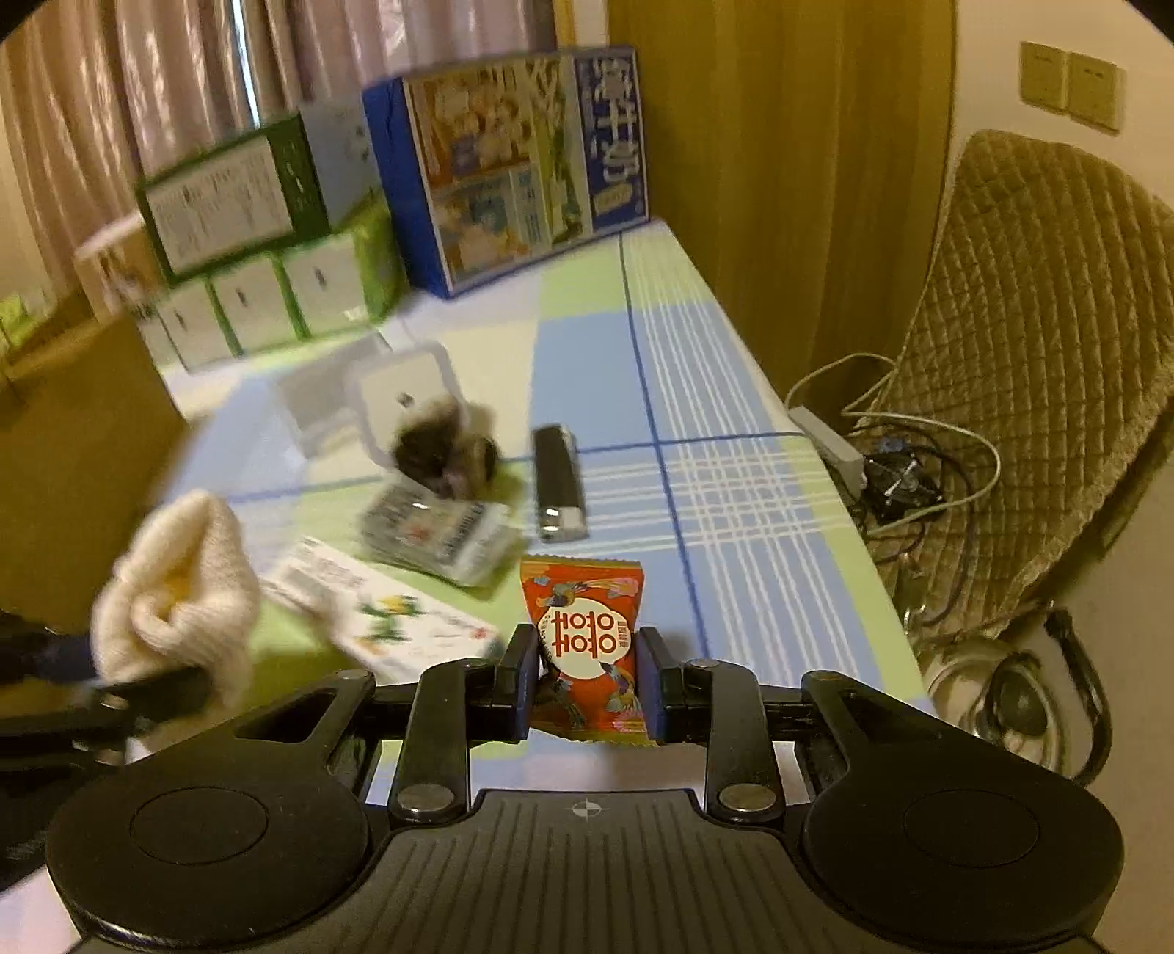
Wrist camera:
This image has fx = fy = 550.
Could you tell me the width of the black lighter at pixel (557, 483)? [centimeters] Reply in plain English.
For the black lighter at pixel (557, 483), the width is 2.5 centimeters.

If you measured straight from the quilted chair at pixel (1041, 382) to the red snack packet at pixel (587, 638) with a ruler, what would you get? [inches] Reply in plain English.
The straight-line distance between the quilted chair at pixel (1041, 382) and the red snack packet at pixel (587, 638) is 24.7 inches.

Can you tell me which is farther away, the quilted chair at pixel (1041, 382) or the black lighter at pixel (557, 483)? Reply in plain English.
Seen from the camera, of the quilted chair at pixel (1041, 382) and the black lighter at pixel (557, 483) the further one is the quilted chair.

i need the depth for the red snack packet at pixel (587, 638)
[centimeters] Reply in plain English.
The range from the camera to the red snack packet at pixel (587, 638) is 13.6 centimeters.

